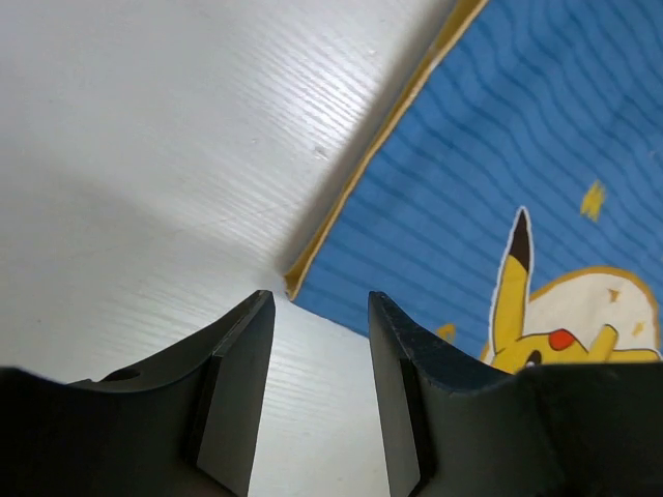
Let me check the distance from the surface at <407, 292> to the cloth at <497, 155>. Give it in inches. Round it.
3 inches

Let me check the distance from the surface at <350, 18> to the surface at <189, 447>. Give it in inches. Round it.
7 inches

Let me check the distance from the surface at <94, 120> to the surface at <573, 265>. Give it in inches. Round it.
11 inches

